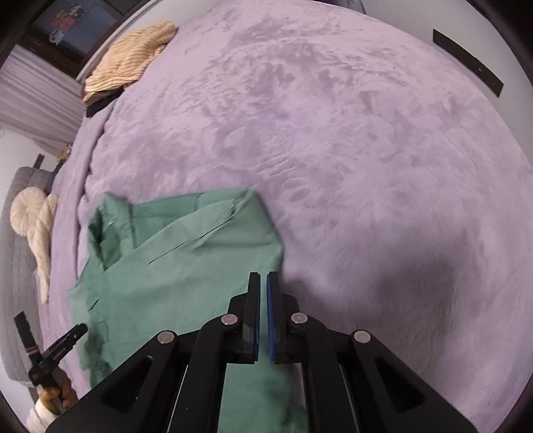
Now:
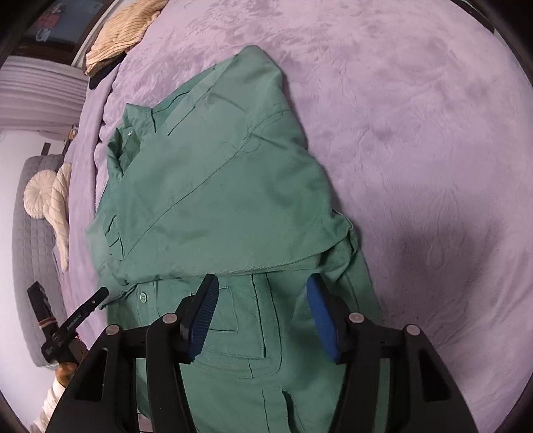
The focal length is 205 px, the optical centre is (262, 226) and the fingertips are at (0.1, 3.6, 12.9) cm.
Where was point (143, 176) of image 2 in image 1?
[124, 291]
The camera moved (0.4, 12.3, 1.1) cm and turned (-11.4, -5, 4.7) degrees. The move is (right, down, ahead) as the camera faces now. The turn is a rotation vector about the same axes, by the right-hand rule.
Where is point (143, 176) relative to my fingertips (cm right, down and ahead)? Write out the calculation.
Same point in image 1: (124, 291)
Lens distortion: too large to triangulate
Depth ≈ 23.4 cm
Right of the camera ≈ -15.8 cm
Down from the camera ≈ -6.7 cm
From the fingertips = (right, down, depth) − fingertips = (-15.8, -6.7, 23.4) − (0.1, 3.6, 12.9) = (-15.9, -10.3, 10.5) cm
Is that point where the fingertips would close? no
